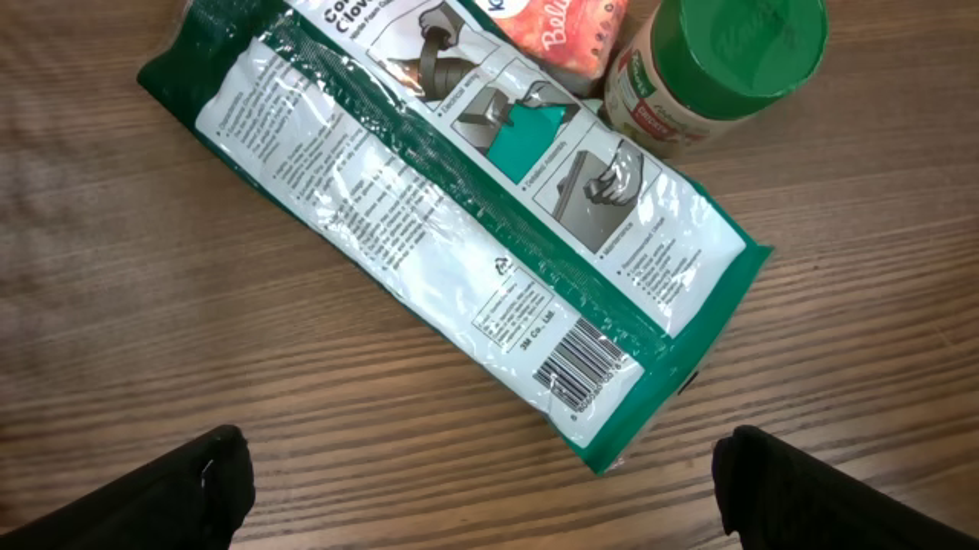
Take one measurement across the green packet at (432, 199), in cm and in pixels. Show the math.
Actual size ≈ 12.0 cm
Edges: (370, 274), (541, 70)
Size in the image = √((541 - 370)² + (274 - 70)²) = 266 px
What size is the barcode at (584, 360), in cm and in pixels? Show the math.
Actual size ≈ 3.6 cm
Edges: (555, 397), (604, 336)
Size in the image = √((604 - 555)² + (397 - 336)²) = 78 px
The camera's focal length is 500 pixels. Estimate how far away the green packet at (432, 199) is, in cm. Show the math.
Distance from the camera = focal length · actual size / size in the image = 500 · 12.0 / 266 = 22.6 cm
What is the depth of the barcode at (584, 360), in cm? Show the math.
Distance from the camera = focal length · actual size / size in the image = 500 · 3.6 / 78 = 23.1 cm
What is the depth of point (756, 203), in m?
0.28
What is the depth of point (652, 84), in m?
0.22
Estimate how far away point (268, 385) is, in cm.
24.3
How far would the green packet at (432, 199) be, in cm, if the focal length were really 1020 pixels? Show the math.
Distance from the camera = focal length · actual size / size in the image = 1020 · 12.0 / 266 = 46.0 cm
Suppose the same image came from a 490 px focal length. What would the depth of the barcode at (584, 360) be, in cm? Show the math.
Distance from the camera = focal length · actual size / size in the image = 490 · 3.6 / 78 = 22.6 cm
